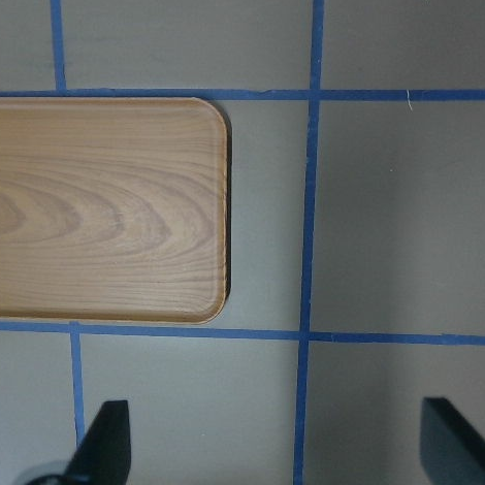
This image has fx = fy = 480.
In gripper-forward terms, how far away is the wooden tray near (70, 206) from the tips? Measure in mm. A rough figure will do. Digits only.
327
Camera view: the wooden tray left or right of the gripper?
left
Tell me the up/down offset of the wooden tray relative to the end effector's line of sight in the wrist image. Measure in mm. A rough figure will do. Digits only. Use signs: + is down.
-56
